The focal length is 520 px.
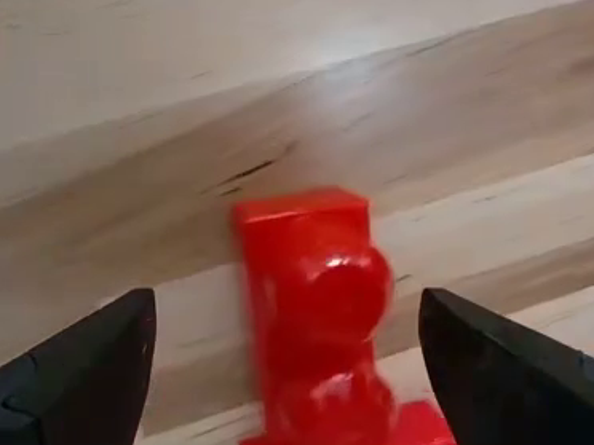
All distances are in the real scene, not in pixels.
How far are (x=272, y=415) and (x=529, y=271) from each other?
94mm

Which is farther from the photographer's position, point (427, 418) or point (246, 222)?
point (427, 418)

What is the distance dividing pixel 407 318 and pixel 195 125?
0.086 m

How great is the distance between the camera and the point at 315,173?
141 mm

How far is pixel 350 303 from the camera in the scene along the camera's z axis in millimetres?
118

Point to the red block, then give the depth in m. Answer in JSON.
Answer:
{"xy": [324, 350], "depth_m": 0.122}

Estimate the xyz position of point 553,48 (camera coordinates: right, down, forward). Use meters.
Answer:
(0.072, -0.049, 0.153)

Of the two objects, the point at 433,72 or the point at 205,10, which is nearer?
the point at 205,10

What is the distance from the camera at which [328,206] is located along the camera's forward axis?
12.6 cm

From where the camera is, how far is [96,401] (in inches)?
2.84

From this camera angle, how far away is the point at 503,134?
0.508ft

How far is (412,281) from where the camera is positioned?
15.8 cm

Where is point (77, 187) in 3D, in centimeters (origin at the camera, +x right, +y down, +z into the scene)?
(-5.4, -0.9, 12.3)

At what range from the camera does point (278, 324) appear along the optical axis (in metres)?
0.119

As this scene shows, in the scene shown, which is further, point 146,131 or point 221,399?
point 221,399

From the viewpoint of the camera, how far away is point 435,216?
155 mm

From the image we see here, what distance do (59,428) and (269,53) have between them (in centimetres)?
9.9
